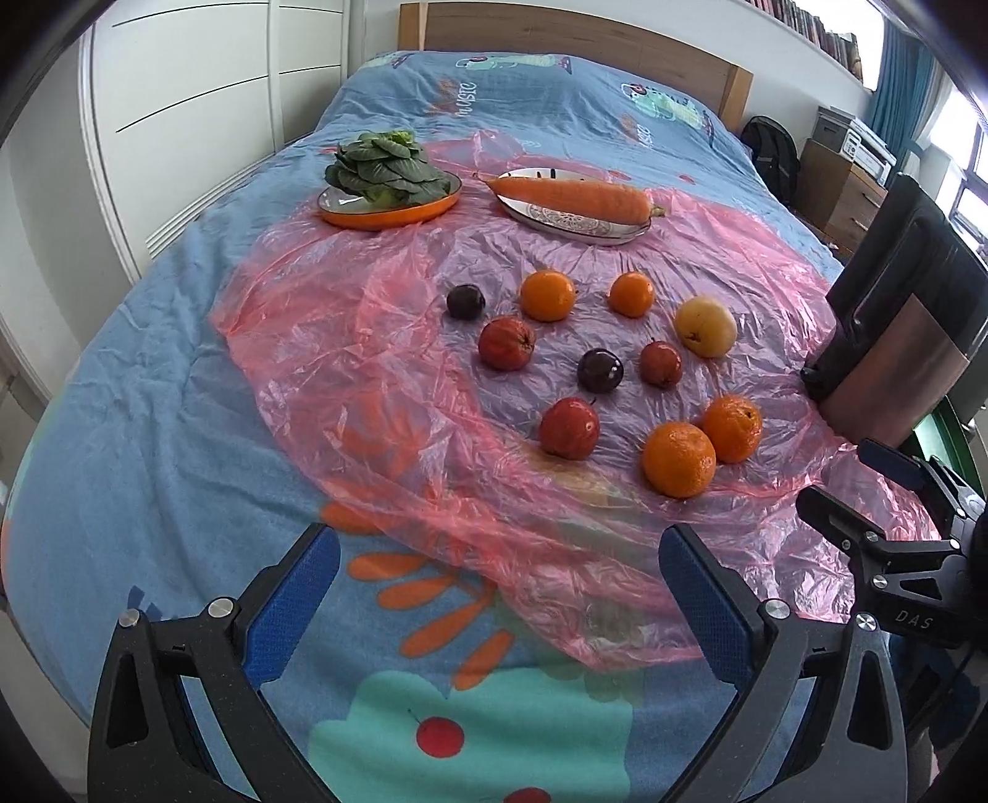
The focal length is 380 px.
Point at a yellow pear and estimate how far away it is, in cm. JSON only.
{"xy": [704, 324], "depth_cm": 25.6}
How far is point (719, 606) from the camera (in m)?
0.068
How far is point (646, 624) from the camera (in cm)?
15.2
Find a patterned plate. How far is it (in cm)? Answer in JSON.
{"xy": [574, 227], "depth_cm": 36.5}
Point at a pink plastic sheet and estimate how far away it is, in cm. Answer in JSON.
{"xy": [375, 391], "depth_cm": 20.2}
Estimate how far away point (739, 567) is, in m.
0.169
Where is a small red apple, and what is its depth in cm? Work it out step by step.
Position in the image: (571, 425)
Edges: (562, 456), (578, 397)
Size in pixels = √((578 - 562)² + (456 - 397)²) = 61 px
True size ≈ 3.3 cm
Depth = focal length · true size / size in pixels = 380 · 3.3 / 61 = 20.6 cm
